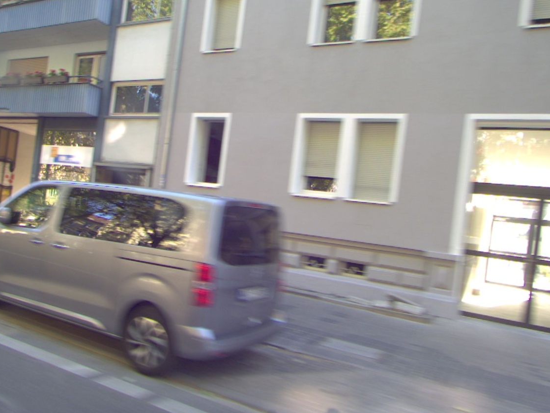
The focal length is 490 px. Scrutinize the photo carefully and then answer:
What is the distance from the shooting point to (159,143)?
1301 cm

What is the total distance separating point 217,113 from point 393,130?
435 centimetres

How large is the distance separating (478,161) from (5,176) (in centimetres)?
1736

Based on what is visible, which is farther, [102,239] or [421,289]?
[421,289]

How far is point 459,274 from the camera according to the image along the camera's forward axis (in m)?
9.73

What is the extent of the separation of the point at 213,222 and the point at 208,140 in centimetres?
889

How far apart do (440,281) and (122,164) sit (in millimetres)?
9042

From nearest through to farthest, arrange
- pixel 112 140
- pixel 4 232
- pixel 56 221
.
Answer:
pixel 56 221, pixel 4 232, pixel 112 140

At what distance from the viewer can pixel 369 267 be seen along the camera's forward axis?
10.5 m

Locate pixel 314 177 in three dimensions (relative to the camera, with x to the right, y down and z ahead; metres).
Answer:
(0.91, -0.64, 11.43)

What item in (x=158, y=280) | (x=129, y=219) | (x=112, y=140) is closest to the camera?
(x=158, y=280)

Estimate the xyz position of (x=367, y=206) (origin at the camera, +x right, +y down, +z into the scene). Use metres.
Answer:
(1.93, 0.01, 10.47)

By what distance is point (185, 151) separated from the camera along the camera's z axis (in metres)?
12.6

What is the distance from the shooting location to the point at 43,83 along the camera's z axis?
48.2 feet

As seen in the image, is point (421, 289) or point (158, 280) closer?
point (158, 280)

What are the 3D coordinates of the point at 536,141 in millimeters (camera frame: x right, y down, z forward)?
(5749, -1376, 11411)

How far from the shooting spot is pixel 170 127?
41.8 ft

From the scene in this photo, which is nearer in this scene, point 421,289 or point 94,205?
point 94,205

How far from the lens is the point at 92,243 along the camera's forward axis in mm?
5236

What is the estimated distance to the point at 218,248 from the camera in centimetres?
466

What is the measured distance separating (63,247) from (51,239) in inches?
13.5

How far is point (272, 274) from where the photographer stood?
554 centimetres

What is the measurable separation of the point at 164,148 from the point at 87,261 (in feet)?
26.1
